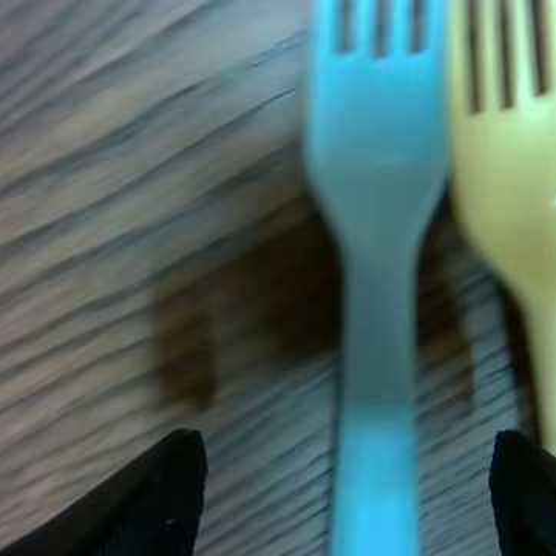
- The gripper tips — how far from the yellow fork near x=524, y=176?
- 63 millimeters
